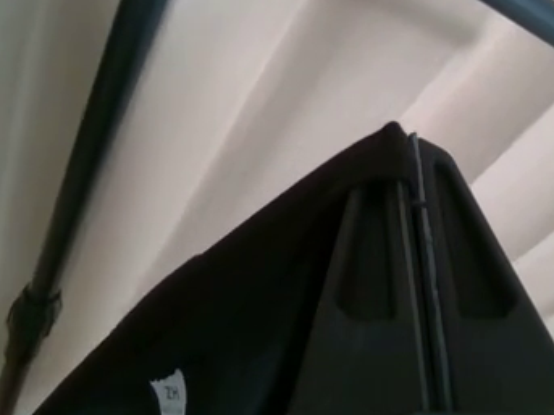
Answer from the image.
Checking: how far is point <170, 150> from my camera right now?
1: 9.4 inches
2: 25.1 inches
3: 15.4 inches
2
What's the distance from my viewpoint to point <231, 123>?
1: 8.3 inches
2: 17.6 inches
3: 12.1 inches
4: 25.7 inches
4
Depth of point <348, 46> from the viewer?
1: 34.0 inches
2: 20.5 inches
2
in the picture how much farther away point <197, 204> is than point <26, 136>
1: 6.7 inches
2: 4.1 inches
2
